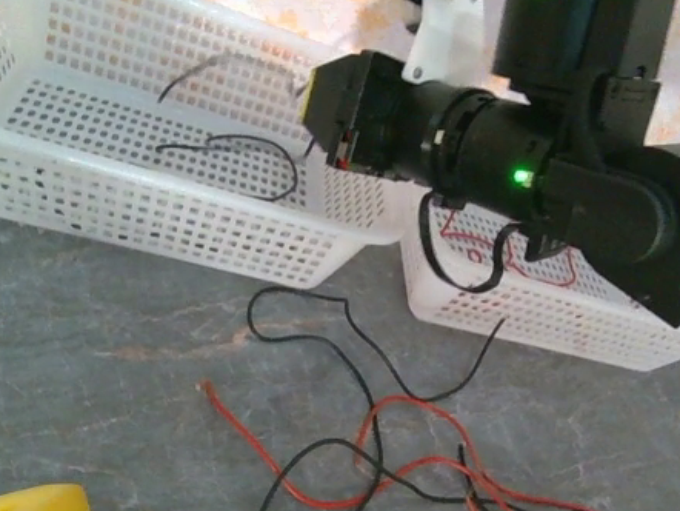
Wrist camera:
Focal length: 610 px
Distance of the surface at (153, 416) from the lens?
A. 176 millimetres B. 380 millimetres C. 38 millimetres D. 82 millimetres
Answer:
B. 380 millimetres
Distance of the surface at (371, 85) from the lens?
A. 327 millimetres B. 105 millimetres C. 186 millimetres D. 575 millimetres
Answer:
A. 327 millimetres
Distance of the surface at (57, 102) from the lens?
A. 545 millimetres B. 313 millimetres C. 180 millimetres
Answer:
A. 545 millimetres
Distance of the surface at (568, 465) from the lens?
A. 474 millimetres B. 245 millimetres C. 127 millimetres
Answer:
A. 474 millimetres
Distance of the surface at (673, 126) from the lens?
A. 661 millimetres B. 1158 millimetres C. 2027 millimetres
Answer:
A. 661 millimetres
